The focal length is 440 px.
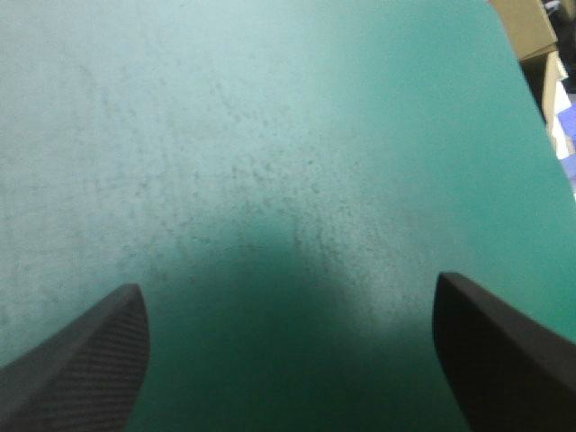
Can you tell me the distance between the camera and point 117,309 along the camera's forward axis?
0.331 feet

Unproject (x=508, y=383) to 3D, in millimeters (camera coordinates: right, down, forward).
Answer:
(42, 36, 84)

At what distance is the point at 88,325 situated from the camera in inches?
3.66

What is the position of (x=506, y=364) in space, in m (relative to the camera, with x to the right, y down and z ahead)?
(0.042, 0.032, 0.085)

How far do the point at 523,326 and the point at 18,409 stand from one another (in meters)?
0.089

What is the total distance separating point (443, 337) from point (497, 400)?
2.4 centimetres

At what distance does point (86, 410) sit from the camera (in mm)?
87

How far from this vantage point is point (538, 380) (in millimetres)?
74

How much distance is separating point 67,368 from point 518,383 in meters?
0.081

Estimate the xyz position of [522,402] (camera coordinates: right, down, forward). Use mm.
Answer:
(42, 37, 79)

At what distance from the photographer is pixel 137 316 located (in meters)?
0.111

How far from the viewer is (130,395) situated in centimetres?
10.8

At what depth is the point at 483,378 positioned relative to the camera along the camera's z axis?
0.094 metres

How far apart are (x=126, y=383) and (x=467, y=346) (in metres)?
0.079

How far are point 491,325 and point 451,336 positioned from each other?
20 mm

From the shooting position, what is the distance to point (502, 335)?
8.7 cm

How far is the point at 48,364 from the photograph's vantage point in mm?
79
